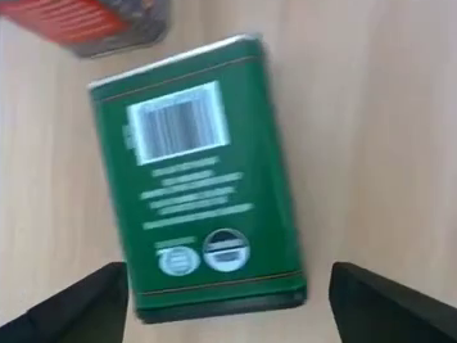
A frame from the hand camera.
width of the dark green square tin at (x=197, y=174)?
5.6 cm
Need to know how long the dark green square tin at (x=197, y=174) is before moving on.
8.1 cm
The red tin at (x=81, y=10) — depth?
12.4 cm
